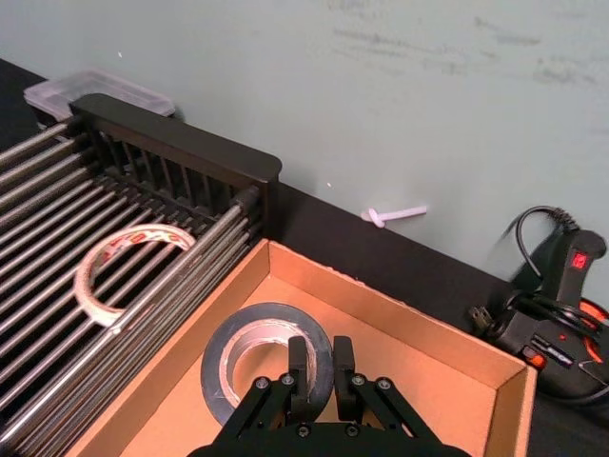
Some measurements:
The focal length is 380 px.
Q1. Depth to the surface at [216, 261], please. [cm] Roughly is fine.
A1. 26cm

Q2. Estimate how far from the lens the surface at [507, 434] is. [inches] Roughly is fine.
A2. 8in

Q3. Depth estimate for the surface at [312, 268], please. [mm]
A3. 281mm

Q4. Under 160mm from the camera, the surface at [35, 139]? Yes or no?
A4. No

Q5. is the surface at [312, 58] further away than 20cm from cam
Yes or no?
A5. Yes

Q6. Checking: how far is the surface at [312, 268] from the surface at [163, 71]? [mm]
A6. 301mm

